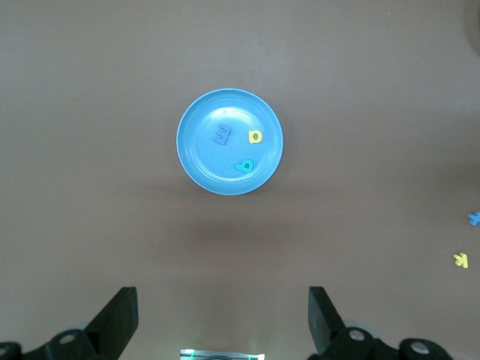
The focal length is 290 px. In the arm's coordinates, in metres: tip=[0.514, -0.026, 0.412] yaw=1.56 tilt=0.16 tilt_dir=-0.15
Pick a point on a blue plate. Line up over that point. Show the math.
Blue plate: at (229, 134)
Going straight down, the gripper lands at: (241, 163)
Gap right in the image: about -0.023 m
Gap up in the image: about 0.055 m
Image right, in the arm's axes = (cos(yaw), sin(yaw)) = (cos(1.56), sin(1.56)) = (0.011, 1.000)
Image up, in the arm's axes = (-sin(yaw), cos(yaw)) = (-1.000, 0.011)
Move = gap right * image right + gap up * image up = -0.023 * (0.011, 1.000) + 0.055 * (-1.000, 0.011) = (-0.055, -0.022) m
Target = tip + move = (0.514, -0.026) + (-0.055, -0.022) = (0.459, -0.048) m
Distance to move = sqrt((-0.055)^2 + (-0.022)^2) = 0.059 m
Lined up to begin with (within 0.02 m)? 0.059 >= 0.02, so no
